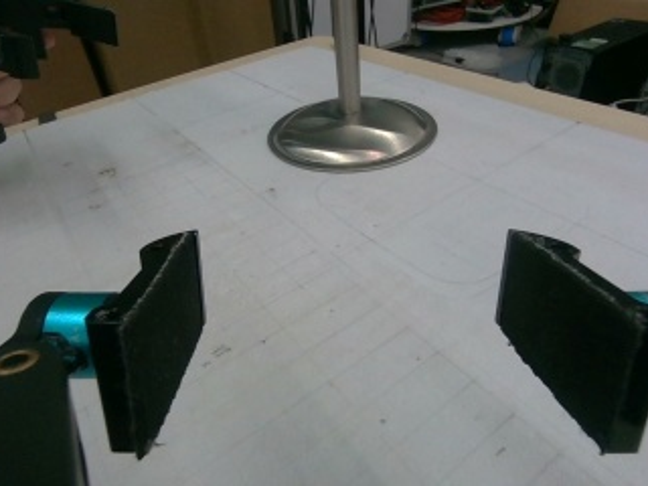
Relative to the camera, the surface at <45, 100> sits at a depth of 161.0 cm.
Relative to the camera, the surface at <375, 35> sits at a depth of 248.3 cm.
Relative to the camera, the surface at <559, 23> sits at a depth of 237.6 cm.
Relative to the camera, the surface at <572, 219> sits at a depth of 27.1 cm.
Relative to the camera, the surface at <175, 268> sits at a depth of 8.5 cm.
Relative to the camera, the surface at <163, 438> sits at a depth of 18.1 cm.
